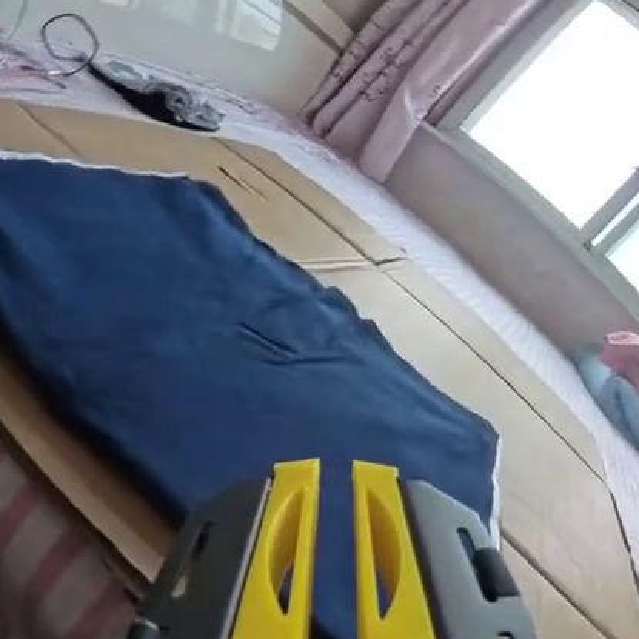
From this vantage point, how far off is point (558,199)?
2970 millimetres.
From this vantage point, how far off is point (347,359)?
503 millimetres.
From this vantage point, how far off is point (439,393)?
568 millimetres.
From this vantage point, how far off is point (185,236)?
527 millimetres.
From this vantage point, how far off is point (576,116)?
2863 millimetres.
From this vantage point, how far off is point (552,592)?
401 millimetres.
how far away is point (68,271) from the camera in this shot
358 millimetres.
